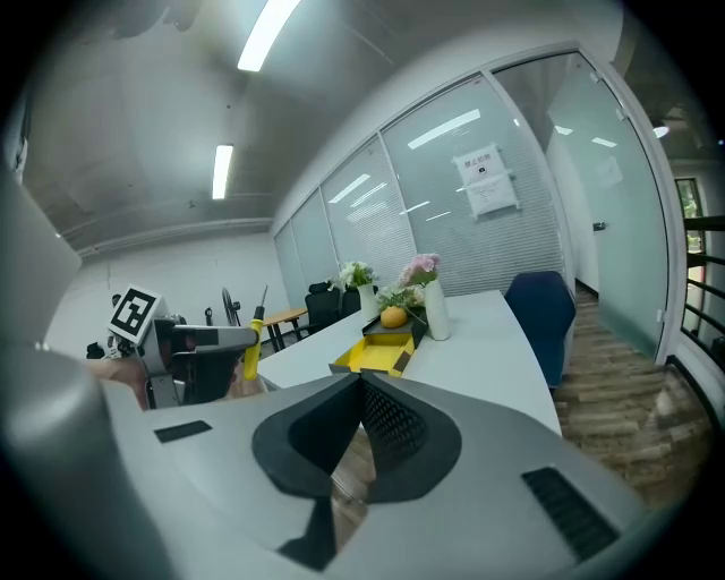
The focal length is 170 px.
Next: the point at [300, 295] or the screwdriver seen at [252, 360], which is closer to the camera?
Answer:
screwdriver seen at [252, 360]
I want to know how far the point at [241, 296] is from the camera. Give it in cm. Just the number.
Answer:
341.7
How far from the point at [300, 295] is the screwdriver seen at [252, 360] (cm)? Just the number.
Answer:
338.7
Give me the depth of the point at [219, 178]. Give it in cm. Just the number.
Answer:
178.3
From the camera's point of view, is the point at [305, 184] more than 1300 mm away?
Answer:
Yes
